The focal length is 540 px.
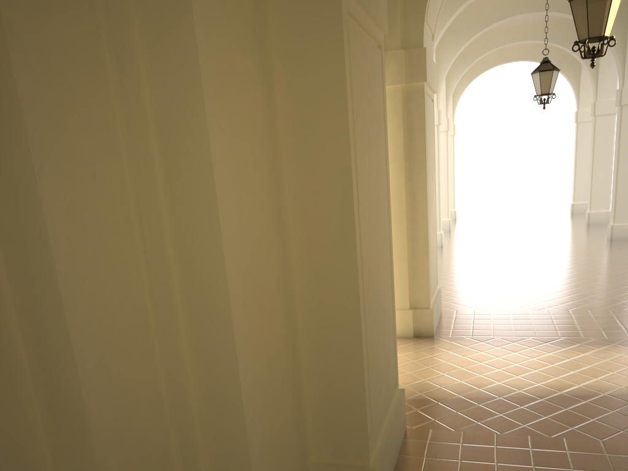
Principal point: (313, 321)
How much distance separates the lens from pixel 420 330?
8.15 meters

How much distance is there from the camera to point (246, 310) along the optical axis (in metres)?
2.97

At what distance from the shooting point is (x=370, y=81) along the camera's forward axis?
3907 millimetres

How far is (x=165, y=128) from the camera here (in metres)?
2.62

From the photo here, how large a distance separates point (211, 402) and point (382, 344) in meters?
1.85

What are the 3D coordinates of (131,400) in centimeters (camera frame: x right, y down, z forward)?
(-87, 38, 255)

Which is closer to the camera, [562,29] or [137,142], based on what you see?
[137,142]

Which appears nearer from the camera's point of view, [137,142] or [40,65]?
[40,65]

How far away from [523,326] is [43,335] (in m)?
7.40

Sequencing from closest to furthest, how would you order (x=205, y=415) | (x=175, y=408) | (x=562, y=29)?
1. (x=175, y=408)
2. (x=205, y=415)
3. (x=562, y=29)

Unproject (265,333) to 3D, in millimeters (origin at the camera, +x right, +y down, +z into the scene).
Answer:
(-293, 73, 3224)

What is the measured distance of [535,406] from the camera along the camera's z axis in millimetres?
5597

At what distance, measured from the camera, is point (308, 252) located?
3.63 meters

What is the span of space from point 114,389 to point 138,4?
70.1 inches

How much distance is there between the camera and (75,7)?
7.21 ft

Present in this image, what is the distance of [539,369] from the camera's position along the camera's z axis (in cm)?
654

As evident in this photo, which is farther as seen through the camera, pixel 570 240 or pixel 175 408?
pixel 570 240

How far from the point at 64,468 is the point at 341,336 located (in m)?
1.95

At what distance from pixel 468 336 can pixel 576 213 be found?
56.2ft

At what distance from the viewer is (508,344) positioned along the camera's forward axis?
7500mm

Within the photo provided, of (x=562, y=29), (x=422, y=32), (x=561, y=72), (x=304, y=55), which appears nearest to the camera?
(x=304, y=55)

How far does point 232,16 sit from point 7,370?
2.06 m

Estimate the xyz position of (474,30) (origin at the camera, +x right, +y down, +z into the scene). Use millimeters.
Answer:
(4407, -7975, 14758)
